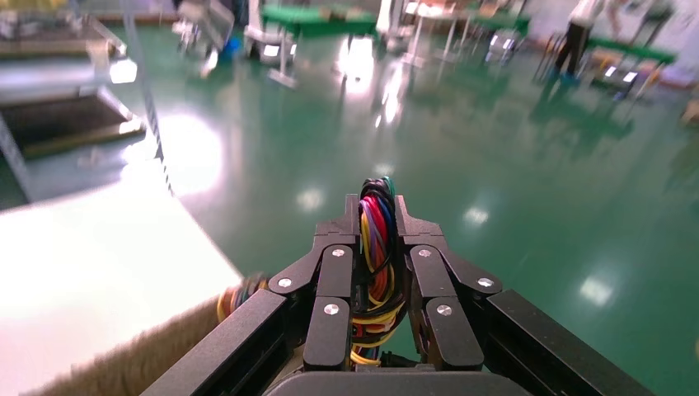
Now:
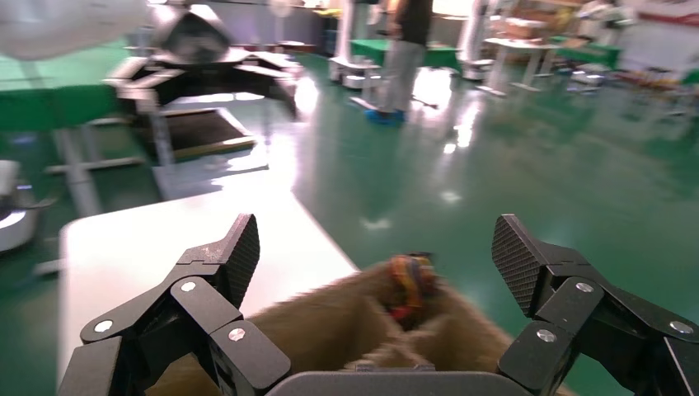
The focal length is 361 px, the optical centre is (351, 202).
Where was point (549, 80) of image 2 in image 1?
[466, 49]
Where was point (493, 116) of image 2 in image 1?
[417, 86]
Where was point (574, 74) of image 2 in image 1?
[490, 43]
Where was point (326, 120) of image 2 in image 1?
[242, 99]
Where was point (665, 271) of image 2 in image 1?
[574, 227]
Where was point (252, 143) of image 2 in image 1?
[140, 129]
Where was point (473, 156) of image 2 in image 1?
[400, 127]
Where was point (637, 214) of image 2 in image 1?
[549, 175]
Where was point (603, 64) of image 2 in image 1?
[515, 33]
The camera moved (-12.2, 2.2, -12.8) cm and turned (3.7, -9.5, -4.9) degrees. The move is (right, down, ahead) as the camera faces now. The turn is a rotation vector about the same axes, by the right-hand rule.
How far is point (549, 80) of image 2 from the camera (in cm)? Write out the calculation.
In image 1: (466, 49)
Lens distortion: small
With the camera's turn undone = (466, 49) rotated by (-3.7, 9.5, 4.9) degrees = (545, 79)
Shift in x = 545 - 549 = -4 px, too small to triangulate
Estimated depth ≈ 596.0 cm
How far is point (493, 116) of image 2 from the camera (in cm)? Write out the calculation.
In image 1: (417, 86)
Lens distortion: small
With the camera's turn undone = (417, 86) rotated by (-3.7, 9.5, 4.9) degrees = (489, 115)
Shift in x = 489 - 493 = -4 px, too small to triangulate
Estimated depth ≈ 400.6 cm
